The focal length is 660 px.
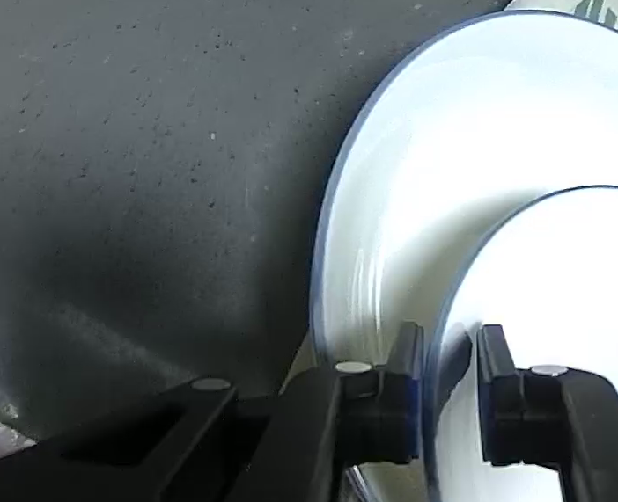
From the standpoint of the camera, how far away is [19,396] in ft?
0.570

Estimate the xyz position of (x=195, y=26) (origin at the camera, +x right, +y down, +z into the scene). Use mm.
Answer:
(-41, -74, 212)

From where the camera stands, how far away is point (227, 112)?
210mm

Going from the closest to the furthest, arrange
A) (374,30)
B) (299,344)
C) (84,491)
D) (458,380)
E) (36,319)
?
(84,491), (458,380), (36,319), (299,344), (374,30)

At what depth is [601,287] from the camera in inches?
7.31

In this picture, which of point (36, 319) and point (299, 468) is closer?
point (299, 468)

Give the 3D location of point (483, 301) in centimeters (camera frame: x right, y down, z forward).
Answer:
(4.5, 1.3, 16.7)

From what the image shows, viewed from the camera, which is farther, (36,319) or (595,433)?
(36,319)

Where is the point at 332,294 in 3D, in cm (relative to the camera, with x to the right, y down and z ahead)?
(0.5, 1.0, 15.4)

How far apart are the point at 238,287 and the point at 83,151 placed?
6.3 centimetres

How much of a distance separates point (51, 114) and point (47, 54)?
21 millimetres

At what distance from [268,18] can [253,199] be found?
66 millimetres

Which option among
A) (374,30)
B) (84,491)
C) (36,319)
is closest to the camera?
(84,491)

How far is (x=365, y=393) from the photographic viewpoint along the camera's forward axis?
11.0 cm

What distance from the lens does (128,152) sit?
198 millimetres

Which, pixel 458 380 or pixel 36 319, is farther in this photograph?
pixel 36 319

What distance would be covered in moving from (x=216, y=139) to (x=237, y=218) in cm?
2.6

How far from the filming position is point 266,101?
215 millimetres

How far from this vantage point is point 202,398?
0.320 feet

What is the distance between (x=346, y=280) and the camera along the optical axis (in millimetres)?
159

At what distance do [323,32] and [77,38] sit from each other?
0.287ft

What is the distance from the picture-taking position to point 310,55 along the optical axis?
0.223 m

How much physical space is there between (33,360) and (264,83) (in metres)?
0.116
